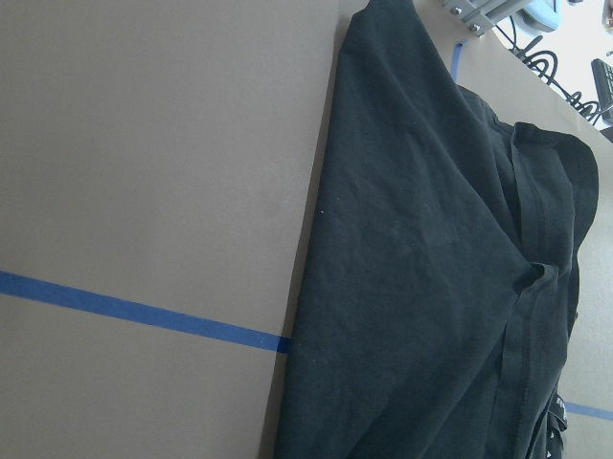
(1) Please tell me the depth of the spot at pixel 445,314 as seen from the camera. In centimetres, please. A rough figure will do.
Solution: Around 37 centimetres
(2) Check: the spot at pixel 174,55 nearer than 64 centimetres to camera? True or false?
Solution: True
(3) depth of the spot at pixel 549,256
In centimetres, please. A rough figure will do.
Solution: Around 47 centimetres
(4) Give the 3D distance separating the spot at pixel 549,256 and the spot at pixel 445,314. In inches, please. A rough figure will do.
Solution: Around 7 inches
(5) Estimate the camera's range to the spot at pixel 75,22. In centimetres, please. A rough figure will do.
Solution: Around 25 centimetres
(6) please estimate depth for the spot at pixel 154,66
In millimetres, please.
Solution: Around 272 millimetres
